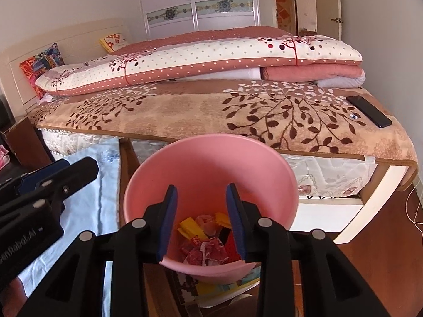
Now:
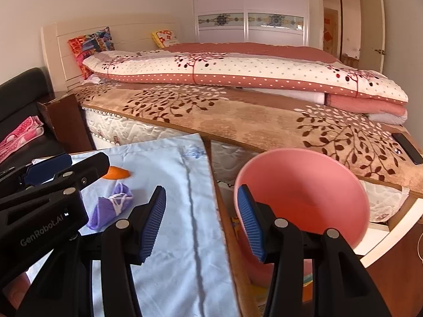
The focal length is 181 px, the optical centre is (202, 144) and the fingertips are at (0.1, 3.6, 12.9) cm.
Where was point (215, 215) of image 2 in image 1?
[114, 217]
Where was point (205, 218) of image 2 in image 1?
[107, 220]
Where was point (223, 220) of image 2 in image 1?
[121, 222]
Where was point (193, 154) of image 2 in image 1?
[108, 159]
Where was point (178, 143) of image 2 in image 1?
[98, 150]
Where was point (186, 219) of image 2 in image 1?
[95, 223]
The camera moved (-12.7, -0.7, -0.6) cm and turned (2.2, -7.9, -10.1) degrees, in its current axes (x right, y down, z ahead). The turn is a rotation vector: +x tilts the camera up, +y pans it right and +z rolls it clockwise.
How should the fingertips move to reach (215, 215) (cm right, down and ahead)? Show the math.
Match in image 1: (114, 217)
Lens distortion: too large to triangulate
Estimated depth ≈ 23.8 cm
Right of the camera ≈ 1.7 cm
Down from the camera ≈ 10.0 cm
From the fingertips = (right, down, depth) - fingertips = (1.7, 10.0, 23.8) - (0.1, 3.6, 12.9) = (1.6, 6.4, 10.9) cm
Between the fingers? no
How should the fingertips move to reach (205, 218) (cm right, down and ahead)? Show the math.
Match in image 1: (107, 220)
Lens distortion: too large to triangulate
Estimated depth ≈ 23.8 cm
Right of the camera ≈ 0.3 cm
Down from the camera ≈ 10.3 cm
From the fingertips = (right, down, depth) - fingertips = (0.3, 10.3, 23.8) - (0.1, 3.6, 12.9) = (0.2, 6.7, 10.9) cm
Between the fingers? no
